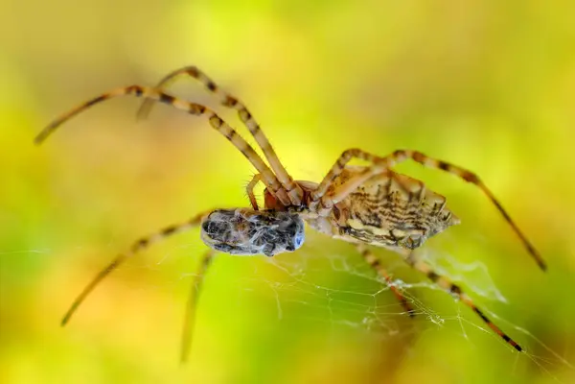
Q1. With the gripper opened to 1.1 centimetres, will the spider fit between the fingers?
A1. no

Q2. what depth is the spider at
Report lengths in cm. No need to be exact. Leave out the unit.
A2. 9

Q3. Okay, and how long is the spider? Report lengths in cm. No need to be exact. Leave out the unit.
A3. 5

